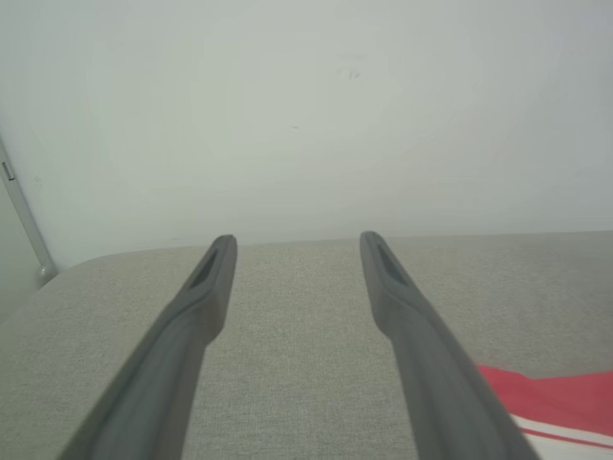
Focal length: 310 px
| the spot at (223,204) depth from viewpoint | 67 cm |
| the spot at (587,101) depth from viewpoint | 59 cm |
| the spot at (250,250) depth from viewpoint | 50 cm |
| the spot at (277,27) depth from viewpoint | 52 cm |
| the spot at (220,393) depth from viewpoint | 27 cm |
